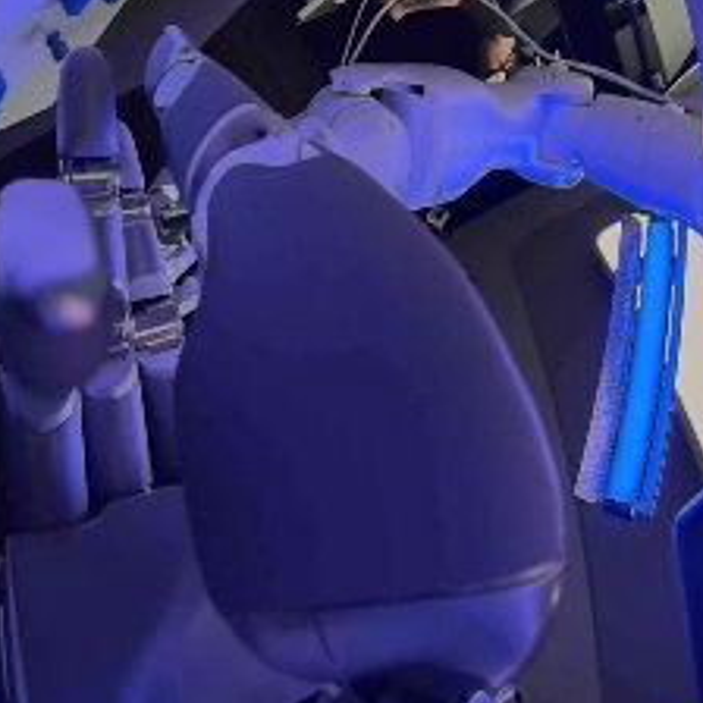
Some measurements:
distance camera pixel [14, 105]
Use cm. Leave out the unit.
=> 27
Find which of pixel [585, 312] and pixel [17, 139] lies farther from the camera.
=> pixel [585, 312]
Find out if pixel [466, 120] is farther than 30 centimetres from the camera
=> yes
